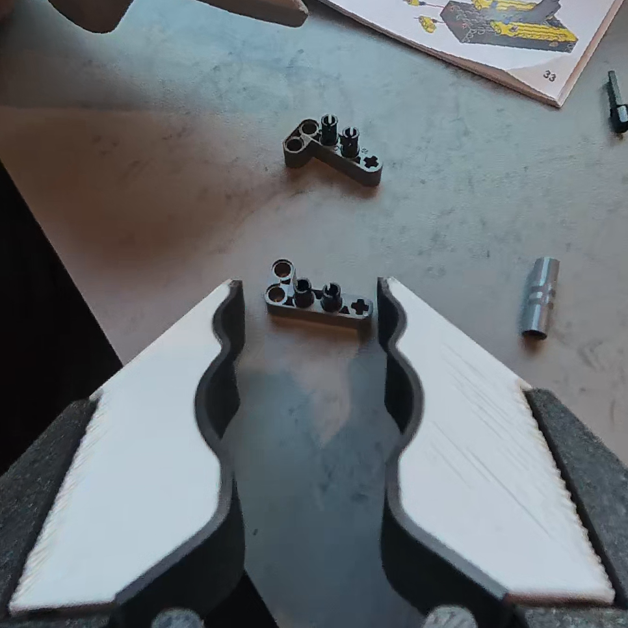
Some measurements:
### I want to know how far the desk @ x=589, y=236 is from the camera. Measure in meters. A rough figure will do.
0.16 m

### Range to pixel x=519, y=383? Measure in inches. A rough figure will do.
4 in

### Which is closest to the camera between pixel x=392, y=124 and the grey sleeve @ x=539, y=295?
the grey sleeve @ x=539, y=295

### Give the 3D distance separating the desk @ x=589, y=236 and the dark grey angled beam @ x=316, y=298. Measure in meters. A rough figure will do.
0.09 m

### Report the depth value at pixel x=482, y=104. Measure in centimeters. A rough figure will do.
18 cm

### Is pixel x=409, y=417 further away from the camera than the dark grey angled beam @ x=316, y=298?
no

